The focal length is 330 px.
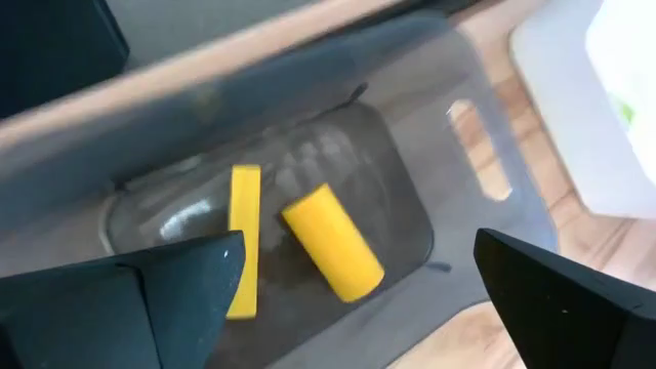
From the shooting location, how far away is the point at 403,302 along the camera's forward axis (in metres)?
0.217

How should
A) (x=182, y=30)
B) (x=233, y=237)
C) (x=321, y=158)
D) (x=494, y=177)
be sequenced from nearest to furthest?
(x=233, y=237)
(x=321, y=158)
(x=494, y=177)
(x=182, y=30)

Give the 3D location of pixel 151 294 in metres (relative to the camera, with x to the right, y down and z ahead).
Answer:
(-0.034, 0.020, 0.062)

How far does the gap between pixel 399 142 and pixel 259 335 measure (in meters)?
0.149

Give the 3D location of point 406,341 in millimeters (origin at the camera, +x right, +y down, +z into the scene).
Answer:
(49, 100, 215)

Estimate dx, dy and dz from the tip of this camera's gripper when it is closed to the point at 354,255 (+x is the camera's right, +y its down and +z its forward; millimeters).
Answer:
(2, 16, 62)

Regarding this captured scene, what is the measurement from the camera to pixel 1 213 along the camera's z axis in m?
0.144

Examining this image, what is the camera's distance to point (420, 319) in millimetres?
220

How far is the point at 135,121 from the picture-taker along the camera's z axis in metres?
0.108

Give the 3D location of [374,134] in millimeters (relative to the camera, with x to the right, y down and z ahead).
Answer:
(29, -35, 221)

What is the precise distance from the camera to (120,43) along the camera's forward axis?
825 mm

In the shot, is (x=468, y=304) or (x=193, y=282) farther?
(x=468, y=304)

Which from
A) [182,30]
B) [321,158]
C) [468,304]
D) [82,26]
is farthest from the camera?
[182,30]

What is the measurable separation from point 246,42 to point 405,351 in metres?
0.218

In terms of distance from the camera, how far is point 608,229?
289 millimetres

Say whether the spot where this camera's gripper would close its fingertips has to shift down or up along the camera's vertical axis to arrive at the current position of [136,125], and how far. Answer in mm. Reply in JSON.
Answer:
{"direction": "up", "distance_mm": 40}

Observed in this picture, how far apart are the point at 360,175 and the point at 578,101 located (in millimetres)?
174

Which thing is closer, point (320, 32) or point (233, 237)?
point (233, 237)

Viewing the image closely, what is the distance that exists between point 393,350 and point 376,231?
77mm

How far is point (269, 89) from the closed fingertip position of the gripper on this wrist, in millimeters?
84

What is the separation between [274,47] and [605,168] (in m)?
0.257

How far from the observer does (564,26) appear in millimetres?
227

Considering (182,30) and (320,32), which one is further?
(182,30)

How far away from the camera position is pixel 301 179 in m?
0.201

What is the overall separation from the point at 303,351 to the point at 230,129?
5.28 inches

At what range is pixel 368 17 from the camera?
0.227 meters

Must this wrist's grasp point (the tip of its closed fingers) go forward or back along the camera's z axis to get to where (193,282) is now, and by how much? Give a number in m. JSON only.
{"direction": "back", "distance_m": 0.035}
